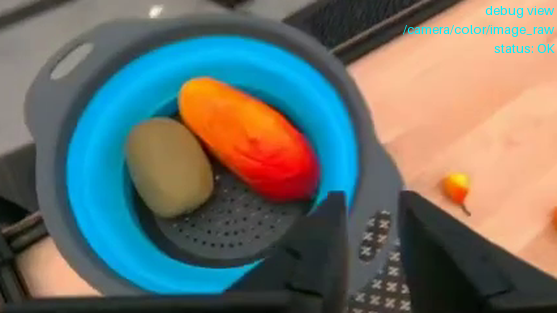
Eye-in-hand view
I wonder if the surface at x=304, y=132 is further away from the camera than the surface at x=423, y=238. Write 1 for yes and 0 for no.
1

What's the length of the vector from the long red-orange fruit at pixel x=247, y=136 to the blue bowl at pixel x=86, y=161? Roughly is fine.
About 10 cm, straight-line.

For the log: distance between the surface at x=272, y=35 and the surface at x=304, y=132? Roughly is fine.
It's about 8 cm.

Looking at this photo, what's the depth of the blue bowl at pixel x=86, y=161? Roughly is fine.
Somewhere near 28 cm.

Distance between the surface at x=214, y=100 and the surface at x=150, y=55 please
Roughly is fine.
About 5 cm, straight-line.

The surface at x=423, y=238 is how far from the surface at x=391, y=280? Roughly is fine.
About 25 cm.

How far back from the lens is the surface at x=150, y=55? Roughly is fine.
About 30 cm.

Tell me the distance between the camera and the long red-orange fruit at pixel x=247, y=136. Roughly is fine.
That's 29 cm.

